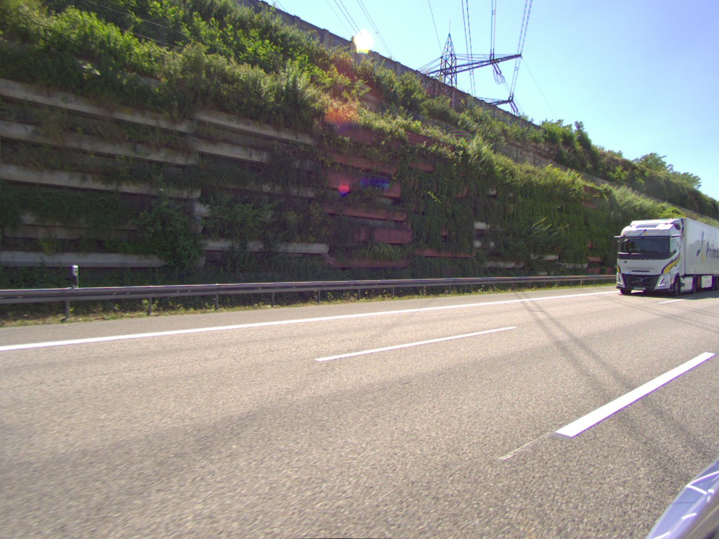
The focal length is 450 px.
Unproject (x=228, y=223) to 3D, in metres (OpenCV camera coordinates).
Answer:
(-5.13, -1.70, 17.17)

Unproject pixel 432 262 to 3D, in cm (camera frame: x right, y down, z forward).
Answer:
(405, -35, 2499)

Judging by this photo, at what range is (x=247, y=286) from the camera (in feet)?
46.0

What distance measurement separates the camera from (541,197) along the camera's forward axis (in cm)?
3523

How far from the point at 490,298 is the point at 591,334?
8.86 metres

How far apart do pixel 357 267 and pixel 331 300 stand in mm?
3897

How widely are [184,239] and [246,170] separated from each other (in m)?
4.10

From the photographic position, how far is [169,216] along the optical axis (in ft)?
49.1

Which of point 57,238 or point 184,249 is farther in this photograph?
point 184,249

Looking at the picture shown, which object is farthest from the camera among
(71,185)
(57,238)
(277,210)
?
(277,210)

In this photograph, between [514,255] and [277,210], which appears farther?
[514,255]

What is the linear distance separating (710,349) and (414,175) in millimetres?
18641

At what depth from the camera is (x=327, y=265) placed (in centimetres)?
2003

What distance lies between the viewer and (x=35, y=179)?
13.2 m

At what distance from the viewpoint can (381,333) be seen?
9.23 metres

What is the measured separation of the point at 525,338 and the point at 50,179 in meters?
14.2

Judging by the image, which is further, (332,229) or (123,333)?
(332,229)

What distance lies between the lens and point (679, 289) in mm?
23093

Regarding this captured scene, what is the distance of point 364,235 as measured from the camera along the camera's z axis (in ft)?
72.4

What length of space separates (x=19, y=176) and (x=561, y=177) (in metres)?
36.9

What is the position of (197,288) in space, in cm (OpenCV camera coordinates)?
(-475, 54, 1294)

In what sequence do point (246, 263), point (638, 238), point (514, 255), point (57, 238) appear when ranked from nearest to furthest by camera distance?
1. point (57, 238)
2. point (246, 263)
3. point (638, 238)
4. point (514, 255)

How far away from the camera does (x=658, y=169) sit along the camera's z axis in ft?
255
